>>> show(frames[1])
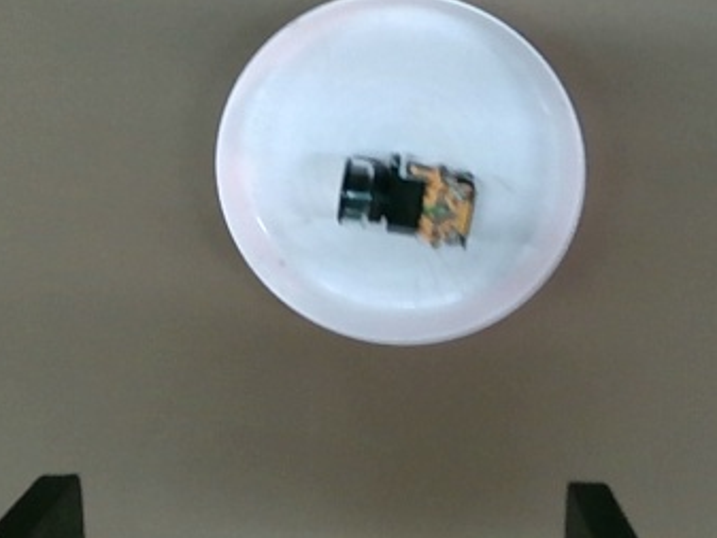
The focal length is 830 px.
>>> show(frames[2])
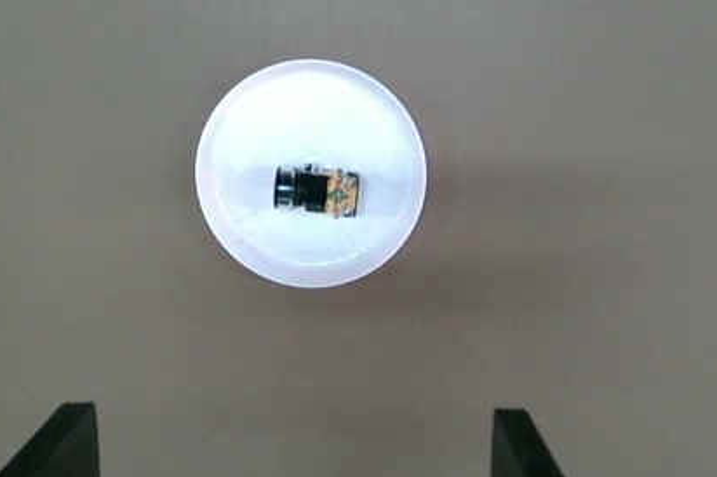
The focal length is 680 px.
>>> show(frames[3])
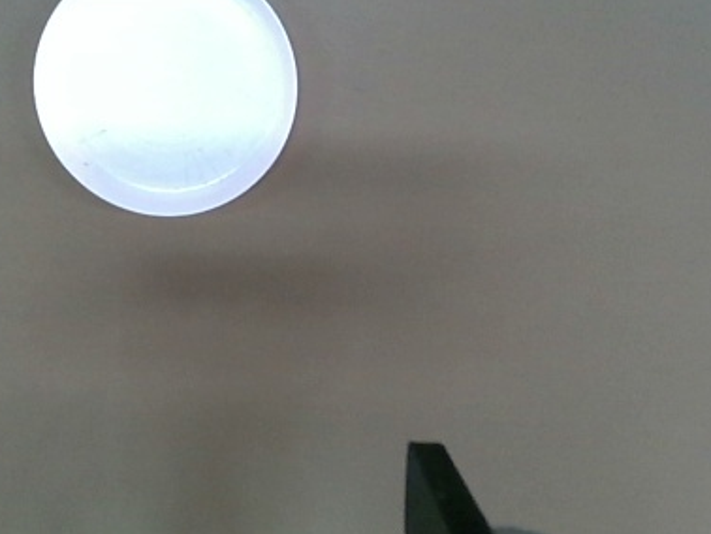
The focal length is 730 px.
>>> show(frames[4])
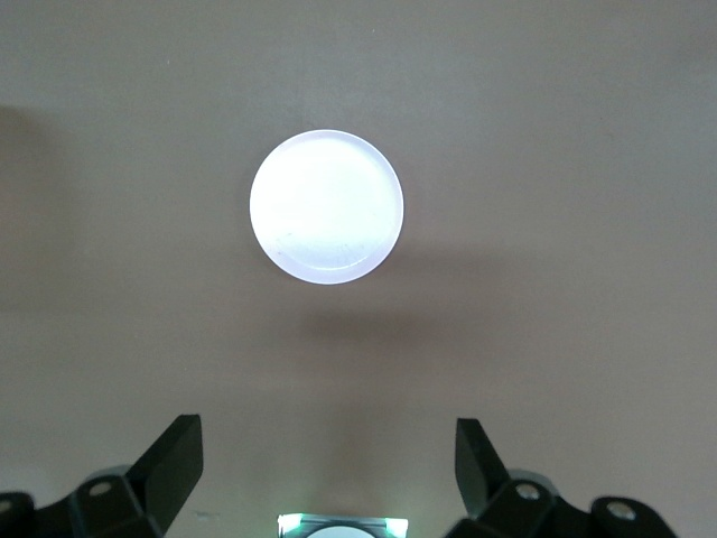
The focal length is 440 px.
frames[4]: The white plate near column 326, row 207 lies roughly 40 centimetres from the fingertips.
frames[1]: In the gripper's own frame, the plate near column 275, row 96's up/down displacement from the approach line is 8 centimetres up.
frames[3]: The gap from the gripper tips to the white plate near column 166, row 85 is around 39 centimetres.
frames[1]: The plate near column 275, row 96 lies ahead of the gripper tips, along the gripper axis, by 26 centimetres.
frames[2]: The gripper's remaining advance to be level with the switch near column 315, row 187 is 37 centimetres.
